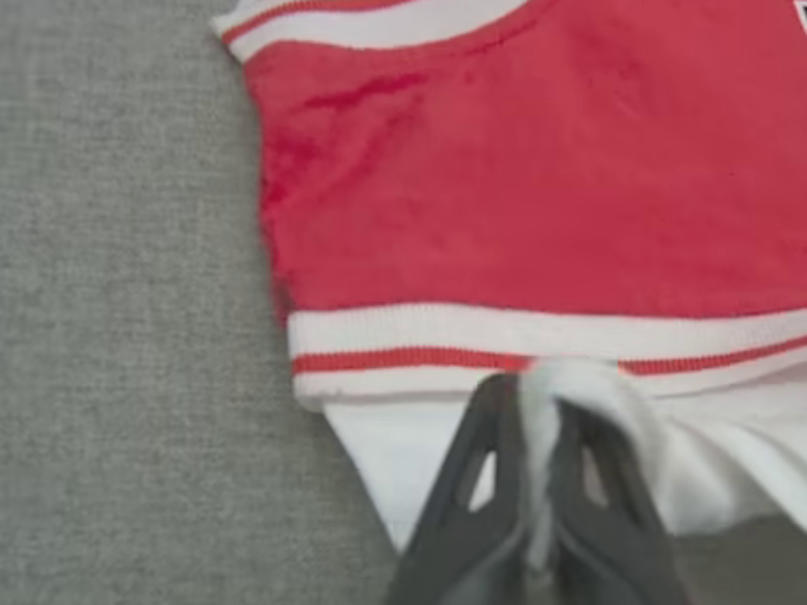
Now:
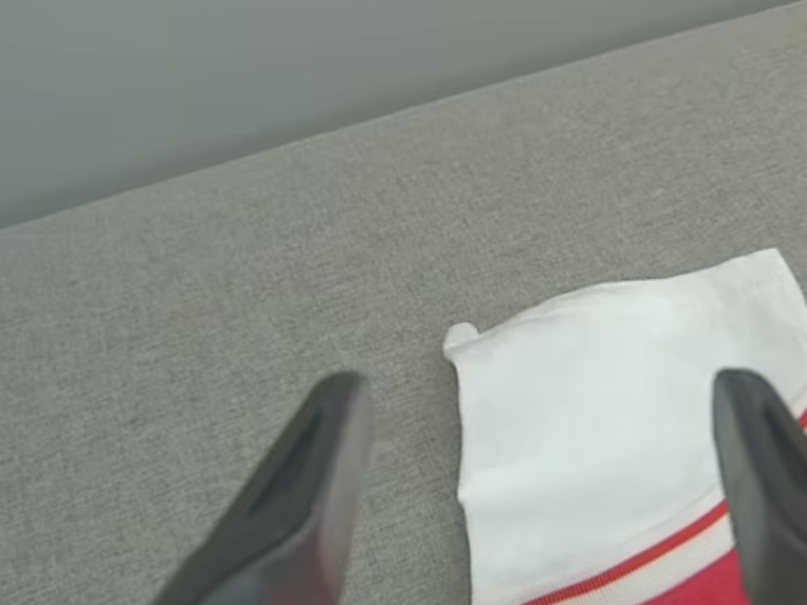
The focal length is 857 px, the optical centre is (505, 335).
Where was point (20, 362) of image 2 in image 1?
out of view
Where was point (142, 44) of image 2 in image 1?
out of view
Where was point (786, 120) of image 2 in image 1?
out of view
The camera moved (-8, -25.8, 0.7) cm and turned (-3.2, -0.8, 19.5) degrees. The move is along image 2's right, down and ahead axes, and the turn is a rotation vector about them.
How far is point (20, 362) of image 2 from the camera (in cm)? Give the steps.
Match in image 1: out of view, so can't triangulate
Depth ≈ 29.0 cm
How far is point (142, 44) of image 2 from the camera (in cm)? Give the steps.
Match in image 1: out of view, so can't triangulate
Depth ≈ 52.1 cm
